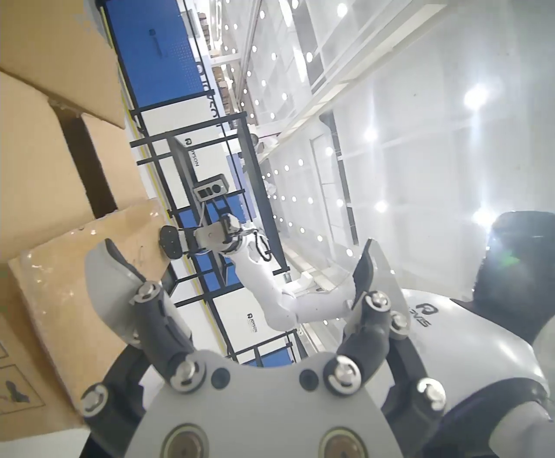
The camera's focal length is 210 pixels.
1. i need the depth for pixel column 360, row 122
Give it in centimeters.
446.6 cm or so.
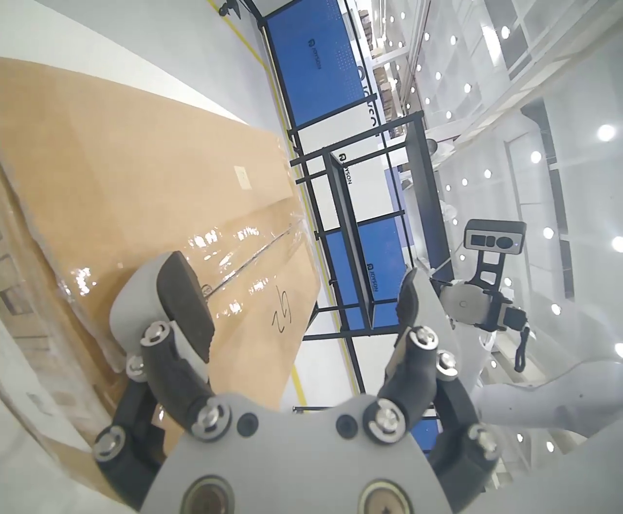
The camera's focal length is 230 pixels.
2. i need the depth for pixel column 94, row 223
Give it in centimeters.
8.4 cm or so.
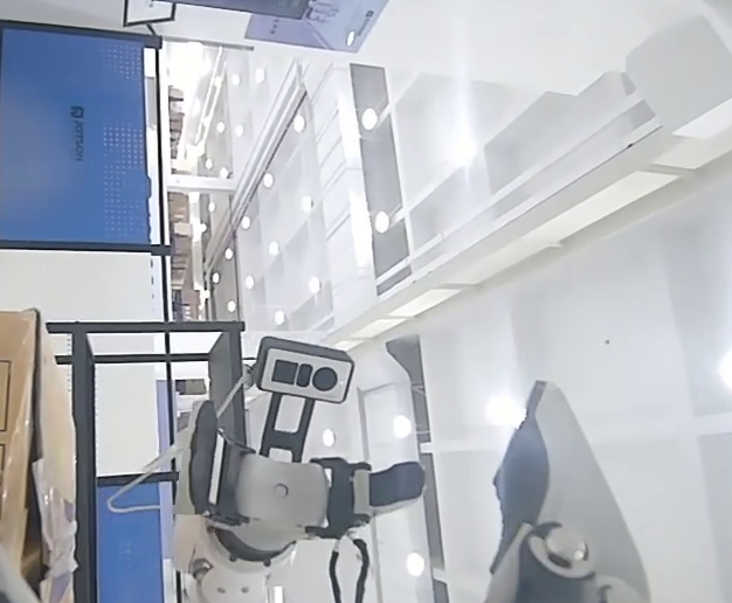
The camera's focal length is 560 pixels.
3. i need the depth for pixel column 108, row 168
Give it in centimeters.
328.6 cm or so.
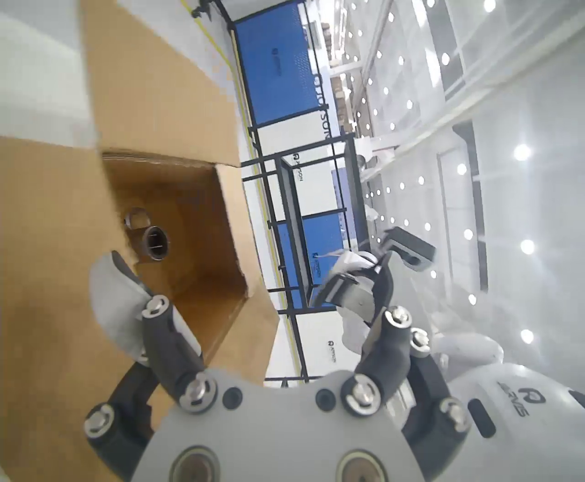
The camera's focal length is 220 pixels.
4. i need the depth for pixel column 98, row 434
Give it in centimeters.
5.7 cm or so.
